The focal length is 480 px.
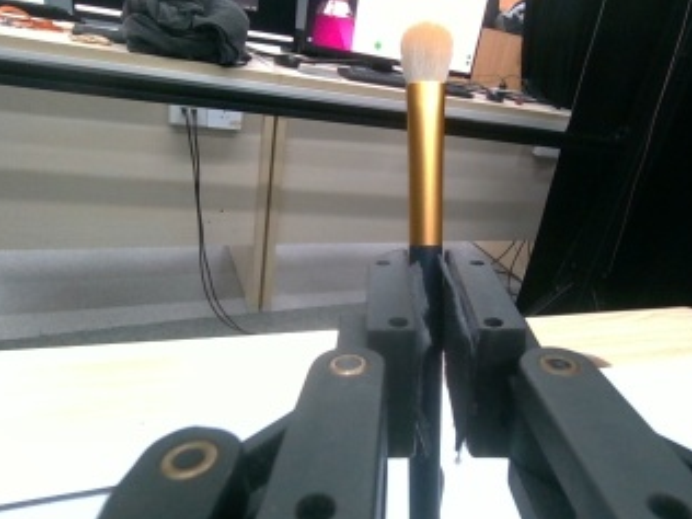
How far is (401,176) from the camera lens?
60.49 inches

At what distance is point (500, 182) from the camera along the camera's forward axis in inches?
66.69

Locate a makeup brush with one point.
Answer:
[423, 152]

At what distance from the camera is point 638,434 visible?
0.05 meters

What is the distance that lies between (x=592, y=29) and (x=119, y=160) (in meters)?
1.21

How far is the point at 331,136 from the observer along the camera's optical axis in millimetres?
1390

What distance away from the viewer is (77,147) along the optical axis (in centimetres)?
116.7

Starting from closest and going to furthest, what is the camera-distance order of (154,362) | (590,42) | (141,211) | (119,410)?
(119,410), (154,362), (590,42), (141,211)

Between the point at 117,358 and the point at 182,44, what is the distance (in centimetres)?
98.5

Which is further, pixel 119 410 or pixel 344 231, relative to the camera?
pixel 344 231

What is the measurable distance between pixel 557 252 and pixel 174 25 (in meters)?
1.16

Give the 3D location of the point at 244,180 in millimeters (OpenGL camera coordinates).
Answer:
(-280, 219, -1347)

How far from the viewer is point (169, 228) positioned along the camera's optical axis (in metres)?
1.33

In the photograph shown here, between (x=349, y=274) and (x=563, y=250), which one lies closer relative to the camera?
(x=563, y=250)

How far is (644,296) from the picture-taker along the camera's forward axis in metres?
1.30

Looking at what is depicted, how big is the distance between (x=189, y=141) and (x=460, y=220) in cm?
95.9

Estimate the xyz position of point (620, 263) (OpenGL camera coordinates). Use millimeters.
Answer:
(830, -13, -1368)

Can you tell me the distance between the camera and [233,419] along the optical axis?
0.27 metres
